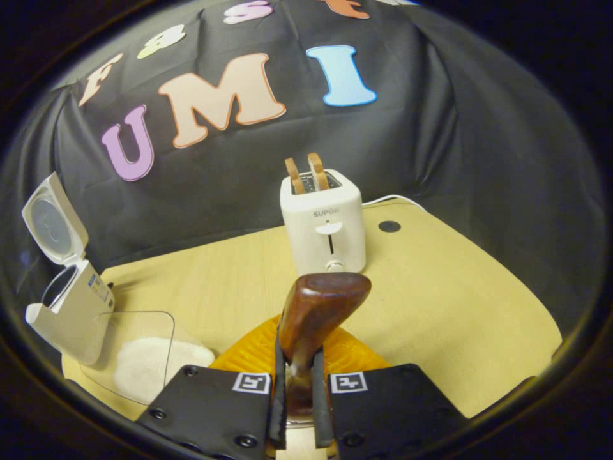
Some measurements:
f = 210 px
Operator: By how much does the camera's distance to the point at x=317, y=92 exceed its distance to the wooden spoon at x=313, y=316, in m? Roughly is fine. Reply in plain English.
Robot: The depth of the point at x=317, y=92 exceeds that of the wooden spoon at x=313, y=316 by 0.42 m.
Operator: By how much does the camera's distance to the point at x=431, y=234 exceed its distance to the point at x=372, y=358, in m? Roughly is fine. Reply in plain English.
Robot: The depth of the point at x=431, y=234 exceeds that of the point at x=372, y=358 by 0.33 m.
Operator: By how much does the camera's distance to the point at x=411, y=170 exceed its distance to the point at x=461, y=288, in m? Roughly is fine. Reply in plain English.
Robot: The depth of the point at x=411, y=170 exceeds that of the point at x=461, y=288 by 0.34 m.
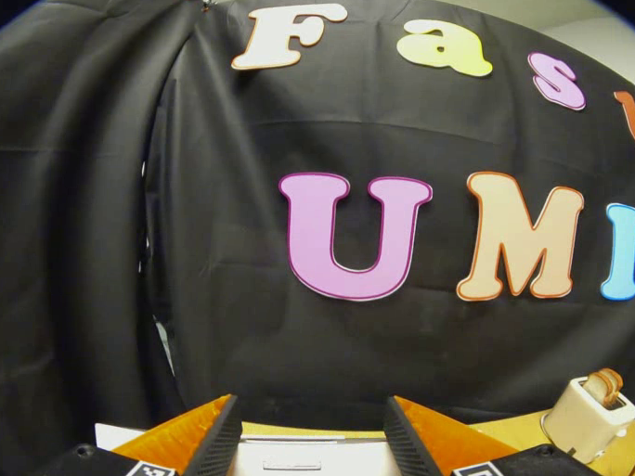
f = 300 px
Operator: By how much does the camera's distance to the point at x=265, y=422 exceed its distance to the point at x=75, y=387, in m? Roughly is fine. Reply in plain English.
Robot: The depth of the point at x=265, y=422 exceeds that of the point at x=75, y=387 by 0.26 m.
